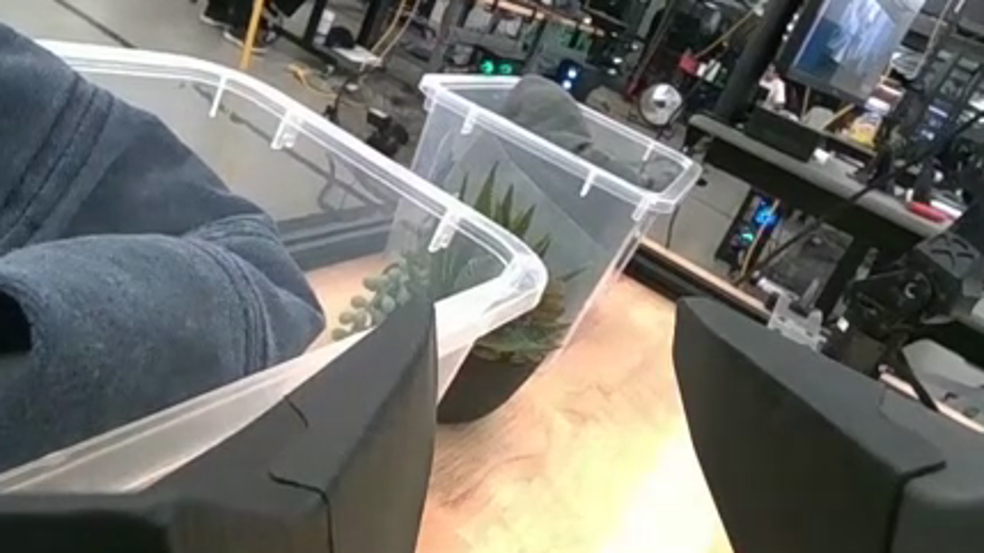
**Give me the side offset to the denim at pixel 17,278, measured from the fingertips. Tell me briefly.**
Looks like 7.8 cm to the left.

